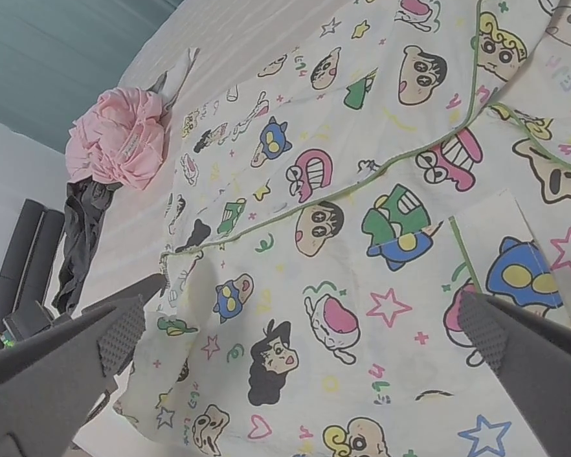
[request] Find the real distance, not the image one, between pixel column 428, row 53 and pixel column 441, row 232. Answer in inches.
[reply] 5.4
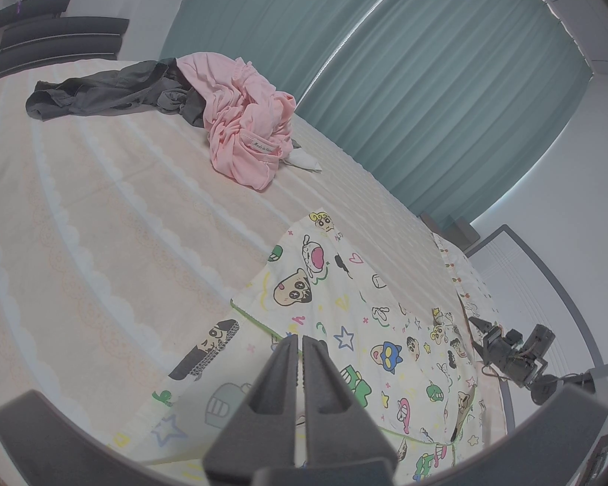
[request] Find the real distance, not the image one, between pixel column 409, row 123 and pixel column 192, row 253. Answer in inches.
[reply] 59.1
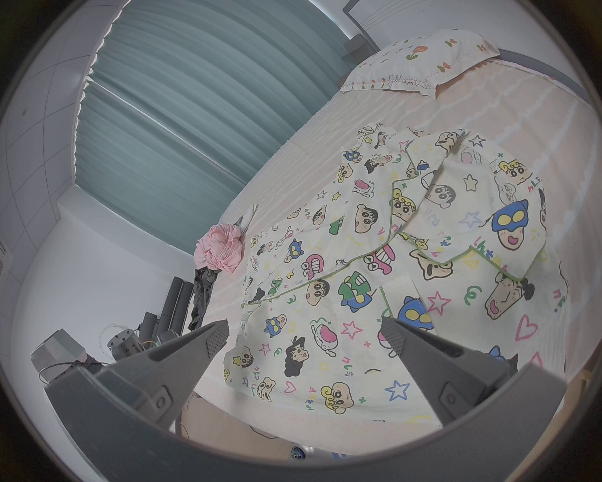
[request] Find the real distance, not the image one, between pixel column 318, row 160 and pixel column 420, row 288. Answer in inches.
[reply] 18.8
